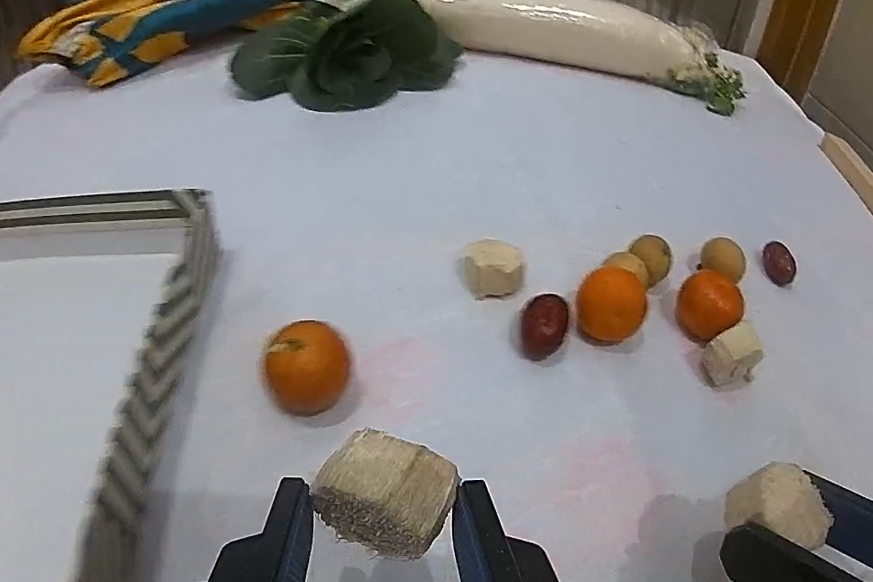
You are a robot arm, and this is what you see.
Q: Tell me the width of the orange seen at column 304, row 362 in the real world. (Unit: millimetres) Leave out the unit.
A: 30
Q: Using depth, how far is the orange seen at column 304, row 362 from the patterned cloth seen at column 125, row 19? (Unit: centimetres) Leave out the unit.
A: 38.4
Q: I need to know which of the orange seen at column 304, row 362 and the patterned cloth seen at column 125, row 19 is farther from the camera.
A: patterned cloth
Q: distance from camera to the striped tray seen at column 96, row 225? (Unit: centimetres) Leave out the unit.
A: 23.6
